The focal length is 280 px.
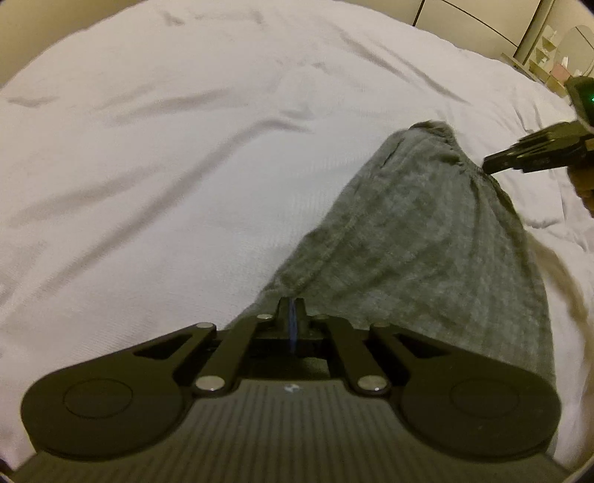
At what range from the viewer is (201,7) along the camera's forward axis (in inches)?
17.28

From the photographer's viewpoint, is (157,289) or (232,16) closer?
(157,289)

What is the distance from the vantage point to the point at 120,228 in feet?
0.554

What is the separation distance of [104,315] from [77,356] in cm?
3.3

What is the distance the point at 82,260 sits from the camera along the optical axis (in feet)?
0.481

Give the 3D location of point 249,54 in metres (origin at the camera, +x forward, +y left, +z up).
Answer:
(0.352, 0.073, 0.270)

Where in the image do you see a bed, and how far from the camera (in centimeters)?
[186,156], 22.0 centimeters

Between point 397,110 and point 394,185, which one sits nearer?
point 394,185

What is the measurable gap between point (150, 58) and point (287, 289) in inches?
15.61

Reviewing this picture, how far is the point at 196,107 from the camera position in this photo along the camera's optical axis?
0.264 meters

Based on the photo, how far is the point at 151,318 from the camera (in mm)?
145

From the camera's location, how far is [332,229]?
0.631ft

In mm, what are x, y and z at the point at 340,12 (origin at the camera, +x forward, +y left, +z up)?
(599, -122, 628)

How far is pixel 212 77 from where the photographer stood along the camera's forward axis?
0.301 m

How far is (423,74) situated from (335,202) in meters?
0.461

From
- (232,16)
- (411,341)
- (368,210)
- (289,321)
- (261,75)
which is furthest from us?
(232,16)

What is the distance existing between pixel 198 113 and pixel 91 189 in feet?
0.442

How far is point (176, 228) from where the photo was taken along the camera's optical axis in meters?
0.181
